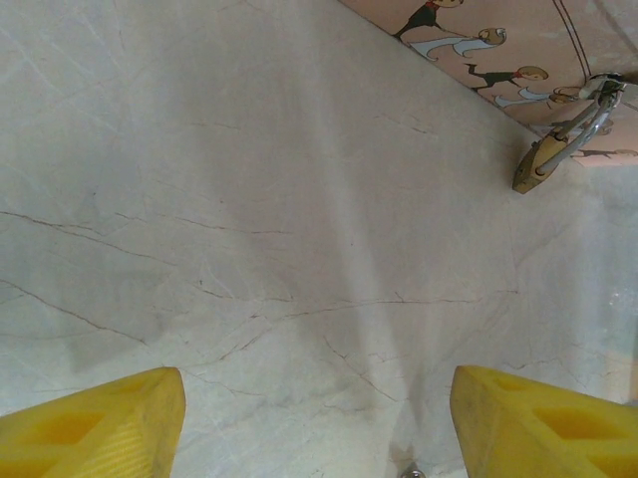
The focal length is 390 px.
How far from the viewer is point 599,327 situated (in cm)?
30.8

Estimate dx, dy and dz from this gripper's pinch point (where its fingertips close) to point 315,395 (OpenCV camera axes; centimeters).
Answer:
(0.0, 3.1, 7.4)

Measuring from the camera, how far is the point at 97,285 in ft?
0.39

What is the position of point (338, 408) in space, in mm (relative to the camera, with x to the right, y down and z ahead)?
(11, 75, 174)

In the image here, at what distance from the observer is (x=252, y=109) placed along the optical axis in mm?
136

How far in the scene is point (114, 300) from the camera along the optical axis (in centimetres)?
12.1

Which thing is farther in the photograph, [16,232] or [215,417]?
[215,417]

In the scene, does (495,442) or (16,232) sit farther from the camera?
(16,232)

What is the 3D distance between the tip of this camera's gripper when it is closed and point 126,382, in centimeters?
4.2

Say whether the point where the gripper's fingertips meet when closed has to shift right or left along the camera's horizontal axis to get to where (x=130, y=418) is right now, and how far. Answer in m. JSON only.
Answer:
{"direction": "left", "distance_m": 0.033}

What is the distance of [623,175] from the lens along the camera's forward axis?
0.30m

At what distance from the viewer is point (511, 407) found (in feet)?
0.23

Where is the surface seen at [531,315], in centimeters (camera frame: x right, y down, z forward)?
(14.1, 4.8, 25.1)

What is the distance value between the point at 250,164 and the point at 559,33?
0.12 metres

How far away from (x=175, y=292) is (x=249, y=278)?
26 millimetres

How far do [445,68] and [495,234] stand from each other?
9.6 centimetres

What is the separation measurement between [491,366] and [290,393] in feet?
0.46

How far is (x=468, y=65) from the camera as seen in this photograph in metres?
0.17

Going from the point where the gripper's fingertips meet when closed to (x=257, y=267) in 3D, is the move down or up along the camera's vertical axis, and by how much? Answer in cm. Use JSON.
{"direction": "up", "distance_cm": 2.5}

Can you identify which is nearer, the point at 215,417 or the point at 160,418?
the point at 160,418

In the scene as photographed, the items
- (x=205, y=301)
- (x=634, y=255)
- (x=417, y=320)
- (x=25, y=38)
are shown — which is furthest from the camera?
(x=634, y=255)

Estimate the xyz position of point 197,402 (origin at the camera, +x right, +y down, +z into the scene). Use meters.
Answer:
(-0.041, 0.058, 0.139)

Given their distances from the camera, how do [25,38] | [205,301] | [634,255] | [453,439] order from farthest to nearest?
[634,255] > [453,439] > [205,301] > [25,38]

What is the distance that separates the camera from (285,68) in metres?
0.14

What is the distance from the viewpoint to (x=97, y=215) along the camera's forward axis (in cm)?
11.5

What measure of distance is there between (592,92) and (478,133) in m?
0.05

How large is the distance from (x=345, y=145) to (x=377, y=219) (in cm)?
3.6
